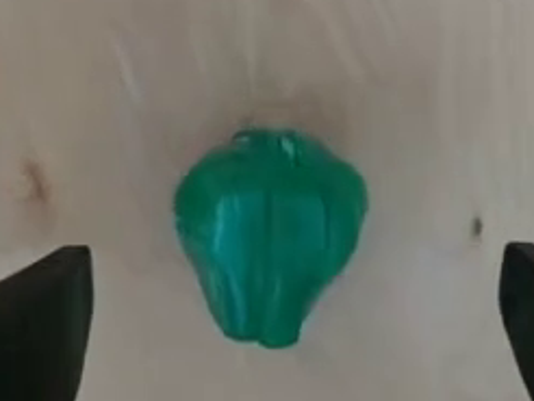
Before I pick it up, is the dark green toy pepper at column 270, row 196 wider than 3 cm? Reply YES or NO.
YES
Need depth of the dark green toy pepper at column 270, row 196 from the camera. Give it in centimetres. No need to be exact. Just the number.
17
